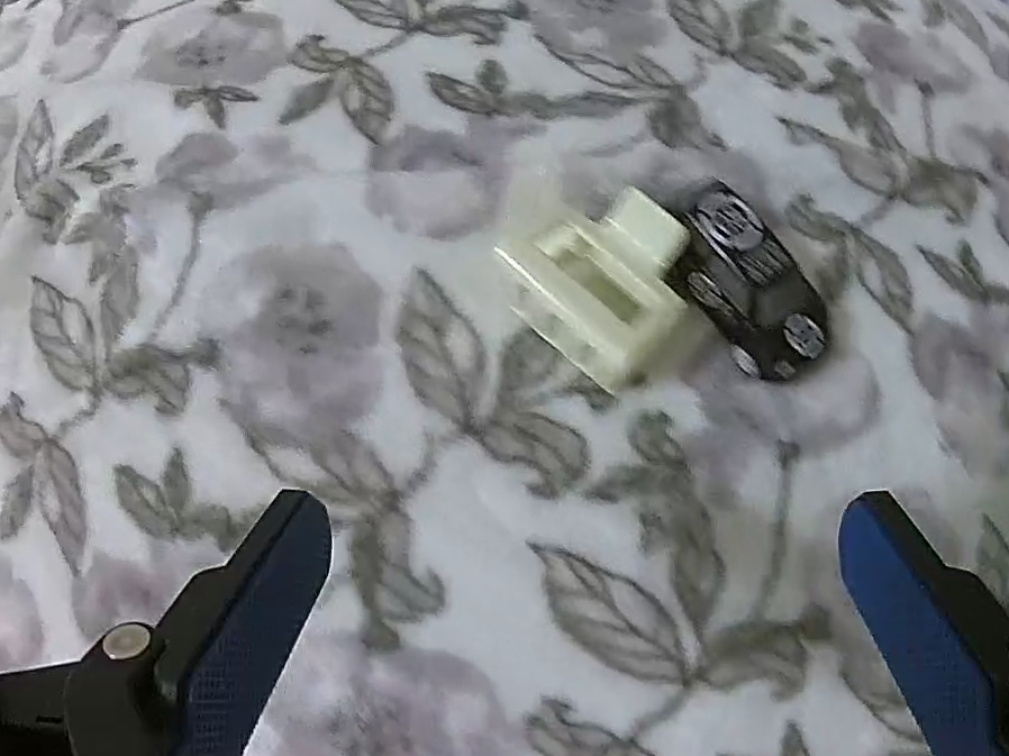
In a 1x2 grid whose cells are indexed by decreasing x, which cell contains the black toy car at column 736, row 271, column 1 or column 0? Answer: column 0
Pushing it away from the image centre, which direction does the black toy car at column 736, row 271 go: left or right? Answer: right
